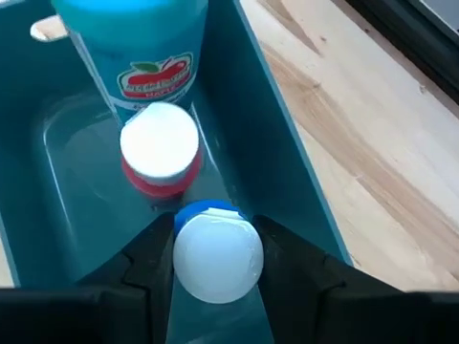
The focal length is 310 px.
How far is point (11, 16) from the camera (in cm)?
13.9
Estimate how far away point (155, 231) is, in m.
0.088
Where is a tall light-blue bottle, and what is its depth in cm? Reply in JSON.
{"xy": [138, 36], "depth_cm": 8.3}
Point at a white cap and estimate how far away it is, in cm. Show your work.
Position in the image: (159, 137)
Endpoints: (133, 170), (189, 115)
Apparent size = sqrt((189 - 133)^2 + (170 - 115)^2) = 78 px
Actual size: about 2.7 cm
Distance from the camera = focal length * actual size / apparent size = 310 * 2.7 / 78 = 10.7 cm
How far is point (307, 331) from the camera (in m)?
0.066
